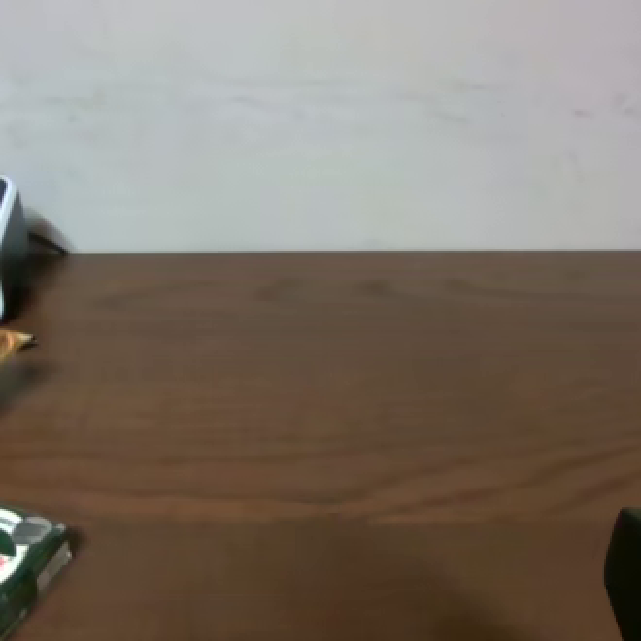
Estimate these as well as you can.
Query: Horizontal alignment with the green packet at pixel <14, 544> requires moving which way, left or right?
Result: Relative to my fingers, the green packet at pixel <14, 544> is on my left.
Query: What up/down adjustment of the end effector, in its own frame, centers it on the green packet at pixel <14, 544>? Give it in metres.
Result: For the arm to point straight at the green packet at pixel <14, 544>, its up/down shift in the end effector's frame is 0.122 metres down.
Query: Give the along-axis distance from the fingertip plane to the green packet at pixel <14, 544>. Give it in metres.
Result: Counting only the direction the gripper points, the green packet at pixel <14, 544> is ahead of the jaw tips by 0.142 metres.
